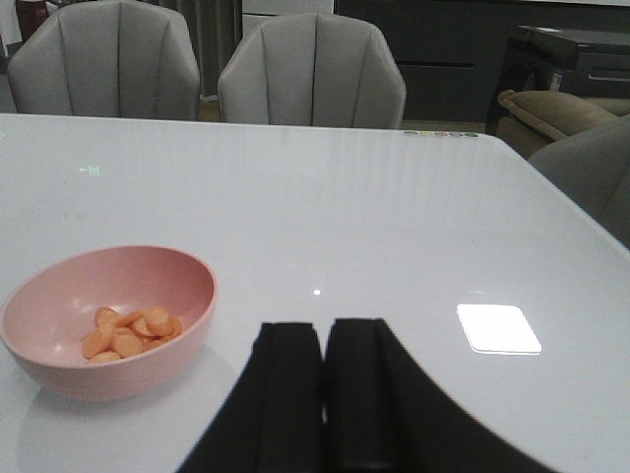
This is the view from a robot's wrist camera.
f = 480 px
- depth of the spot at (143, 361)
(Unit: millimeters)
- 277 mm
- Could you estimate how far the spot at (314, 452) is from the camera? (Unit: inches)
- 3.0 in
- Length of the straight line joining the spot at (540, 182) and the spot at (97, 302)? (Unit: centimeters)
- 60.5 cm
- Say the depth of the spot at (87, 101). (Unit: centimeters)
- 132.0 cm
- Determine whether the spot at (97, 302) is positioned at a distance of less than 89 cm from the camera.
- Yep
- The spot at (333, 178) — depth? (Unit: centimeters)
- 68.1 cm
